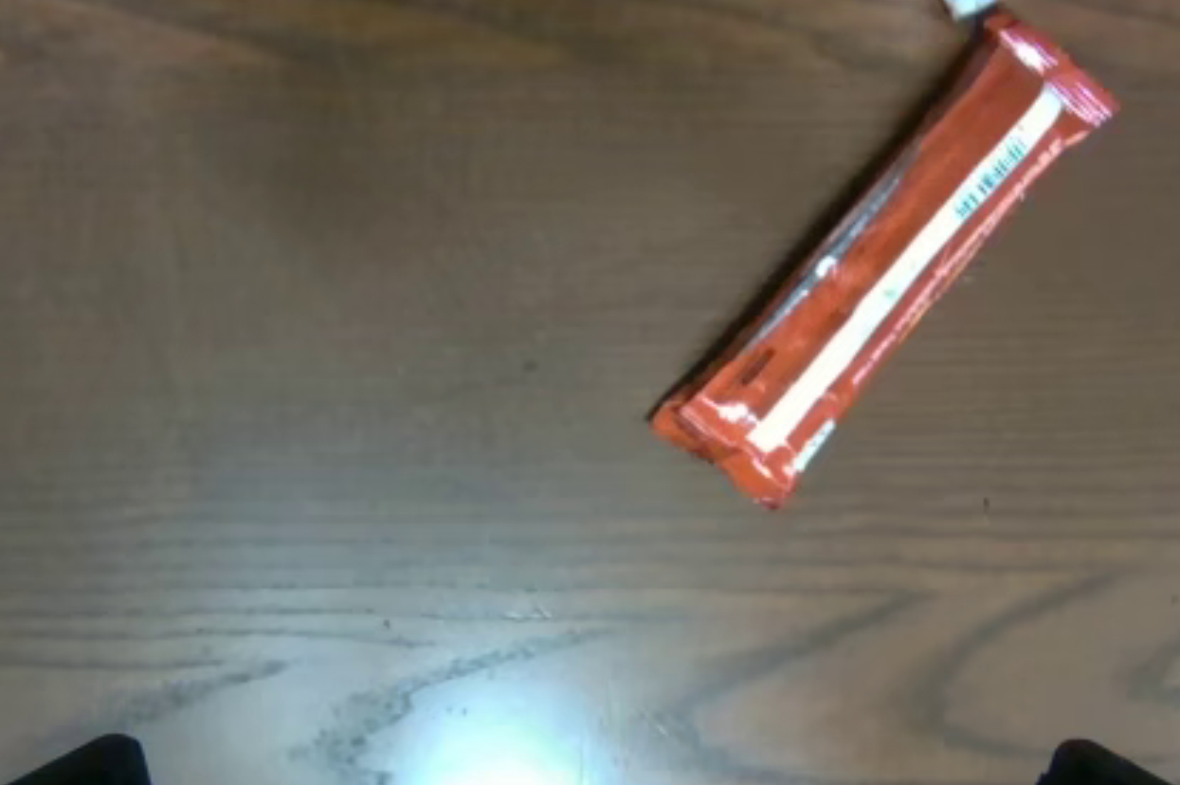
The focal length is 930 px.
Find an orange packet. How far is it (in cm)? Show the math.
Position in the image: (754, 416)
Edges: (713, 462), (1062, 53)
Apparent size = √((1062 − 713)² + (462 − 53)²) = 538 px
Actual size ≈ 17.2 cm
Distance from the camera = focal length × actual size / apparent size = 930 × 17.2 / 538 = 29.7 cm
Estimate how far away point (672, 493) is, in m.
0.311
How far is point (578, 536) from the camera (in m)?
0.305
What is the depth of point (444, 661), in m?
0.300
